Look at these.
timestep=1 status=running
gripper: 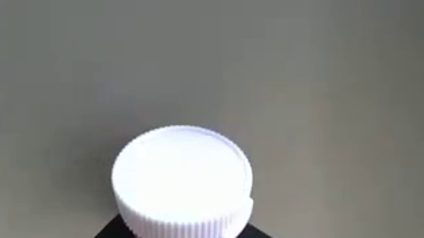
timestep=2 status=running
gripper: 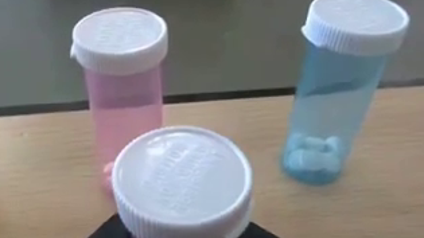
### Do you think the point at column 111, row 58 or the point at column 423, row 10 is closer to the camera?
the point at column 111, row 58

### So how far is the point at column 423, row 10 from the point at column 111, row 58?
around 87.8 in

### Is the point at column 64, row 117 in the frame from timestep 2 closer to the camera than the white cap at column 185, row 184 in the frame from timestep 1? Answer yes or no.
no

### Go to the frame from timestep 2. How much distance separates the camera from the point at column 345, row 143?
around 6.2 in

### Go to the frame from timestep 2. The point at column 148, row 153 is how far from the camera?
around 3.4 in

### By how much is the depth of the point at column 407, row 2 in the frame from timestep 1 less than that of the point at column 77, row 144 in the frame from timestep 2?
2.3 in

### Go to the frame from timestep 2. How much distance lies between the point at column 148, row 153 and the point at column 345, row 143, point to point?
around 3.6 in

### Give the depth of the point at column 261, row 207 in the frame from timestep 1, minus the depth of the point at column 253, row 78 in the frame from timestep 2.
-60.4 in

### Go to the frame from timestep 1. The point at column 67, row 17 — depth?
around 3.6 in

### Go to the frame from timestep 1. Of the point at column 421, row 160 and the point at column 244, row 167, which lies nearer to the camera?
the point at column 244, row 167

